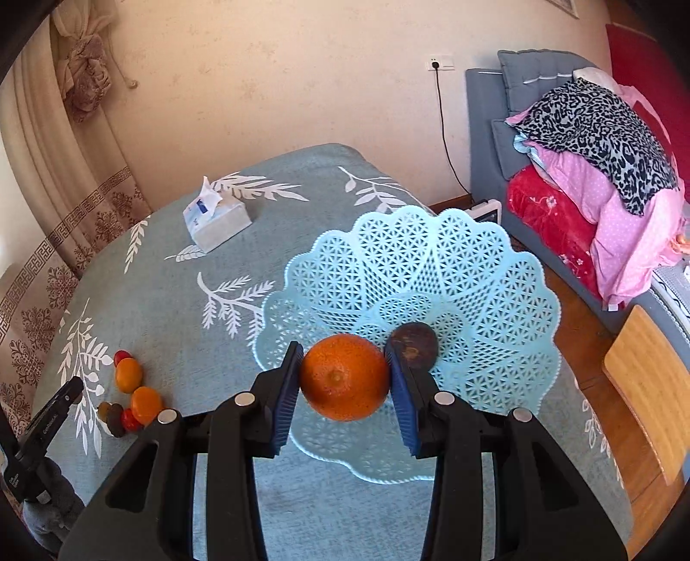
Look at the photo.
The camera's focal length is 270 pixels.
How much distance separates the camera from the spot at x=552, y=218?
Its depth is about 884 millimetres.
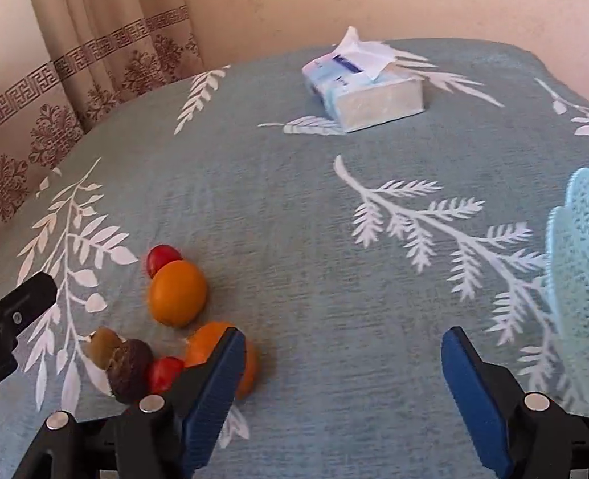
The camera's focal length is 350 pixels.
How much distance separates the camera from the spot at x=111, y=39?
Its depth is about 659 millimetres.
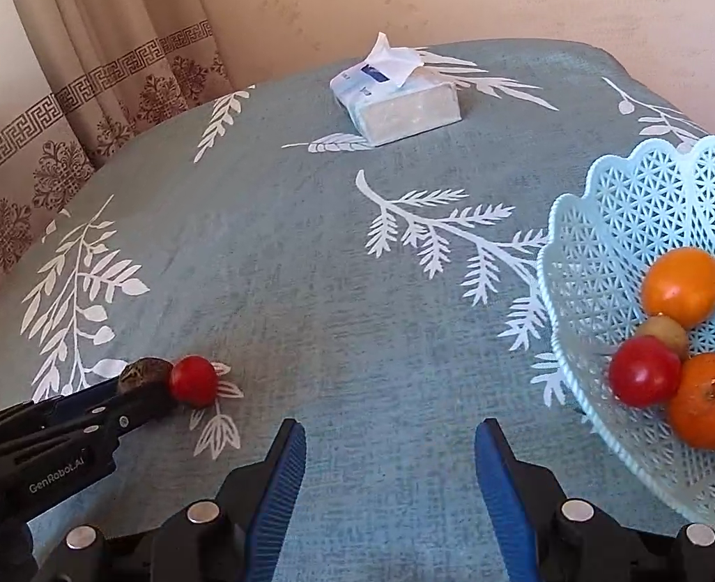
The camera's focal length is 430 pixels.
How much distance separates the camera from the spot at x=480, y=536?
Its depth is about 133 millimetres.
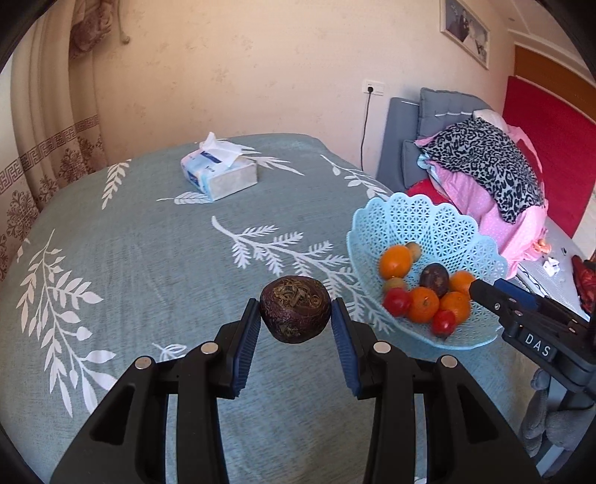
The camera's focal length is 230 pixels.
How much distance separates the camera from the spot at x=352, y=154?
Its depth is about 1402 millimetres.
